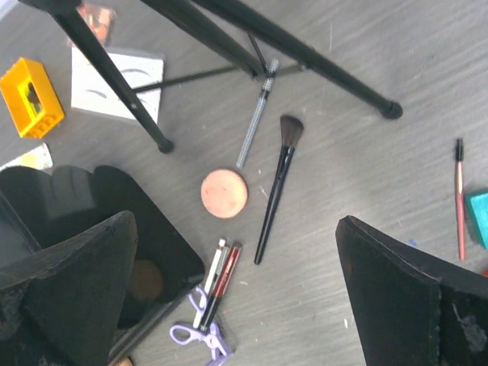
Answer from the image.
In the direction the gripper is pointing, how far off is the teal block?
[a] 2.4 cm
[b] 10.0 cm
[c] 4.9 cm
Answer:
[b]
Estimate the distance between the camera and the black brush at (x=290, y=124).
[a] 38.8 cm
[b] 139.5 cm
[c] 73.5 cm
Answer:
[a]
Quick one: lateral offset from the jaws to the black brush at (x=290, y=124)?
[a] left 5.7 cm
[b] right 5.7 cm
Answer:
[b]
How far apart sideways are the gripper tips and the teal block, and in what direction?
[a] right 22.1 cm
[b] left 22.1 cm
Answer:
[a]
